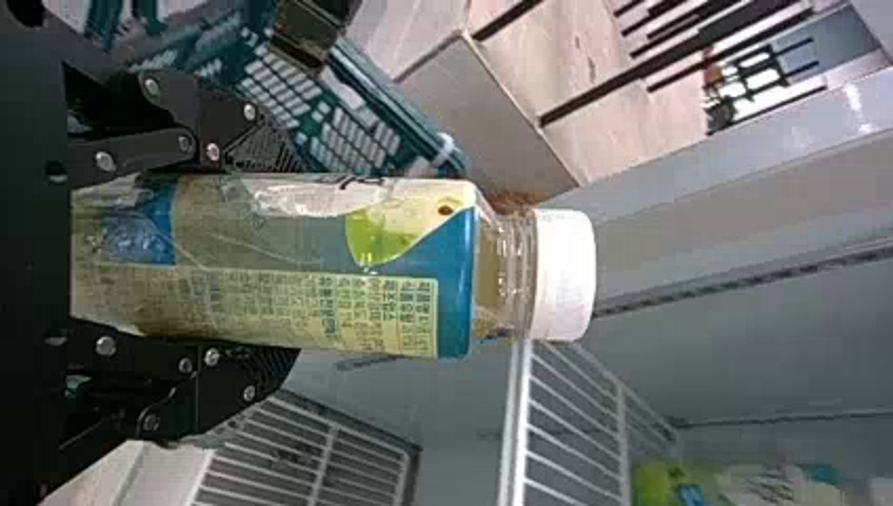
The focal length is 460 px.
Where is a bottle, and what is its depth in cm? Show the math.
Location: (340, 262)
Edges: (330, 348), (337, 176)
Size in the image = sqrt((337 - 330)^2 + (348 - 176)^2) = 172 px
Real size ≈ 5.1 cm
Distance = focal length * real size / size in the image = 460 * 5.1 / 172 = 13.6 cm
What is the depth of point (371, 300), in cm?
12.5
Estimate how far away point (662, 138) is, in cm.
237.3
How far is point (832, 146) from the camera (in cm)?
21.3
